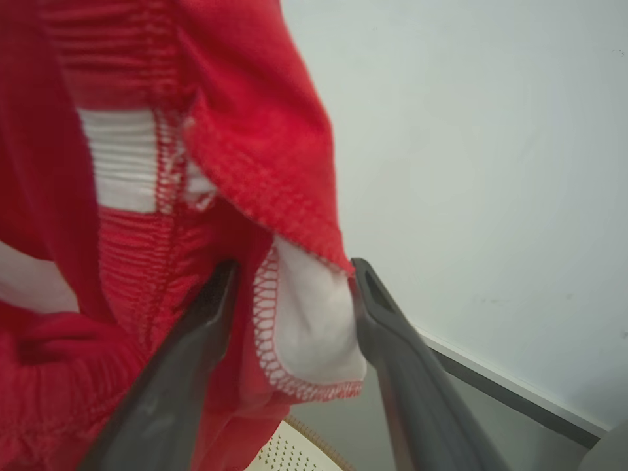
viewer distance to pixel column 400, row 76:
575 mm.
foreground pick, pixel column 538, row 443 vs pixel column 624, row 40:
Pixel column 624, row 40.
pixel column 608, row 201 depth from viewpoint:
444 mm.
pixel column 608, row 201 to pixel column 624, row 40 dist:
200 mm.
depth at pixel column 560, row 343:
533 mm.
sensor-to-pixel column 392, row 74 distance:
583 mm.
